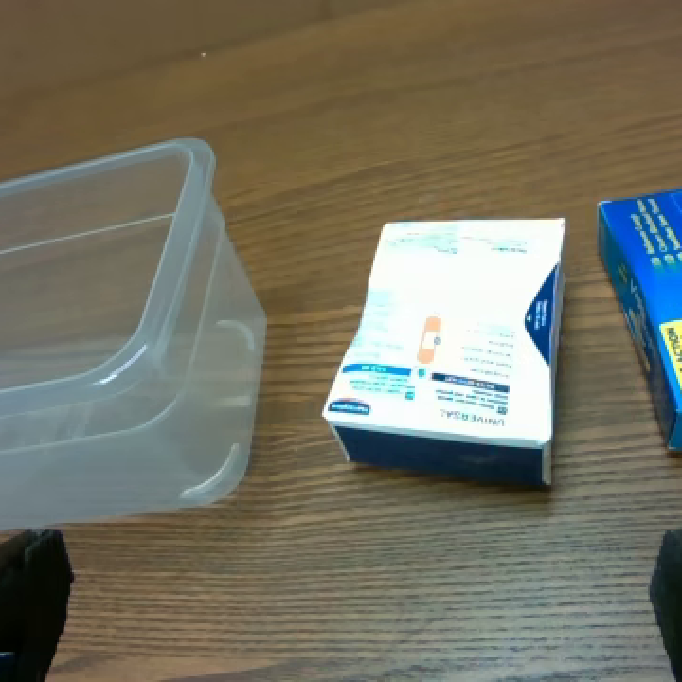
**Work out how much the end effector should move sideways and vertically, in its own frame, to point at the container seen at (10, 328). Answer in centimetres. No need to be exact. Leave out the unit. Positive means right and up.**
[-19, -7]

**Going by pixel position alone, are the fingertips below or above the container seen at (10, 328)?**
below

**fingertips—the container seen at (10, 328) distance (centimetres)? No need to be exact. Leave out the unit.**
31

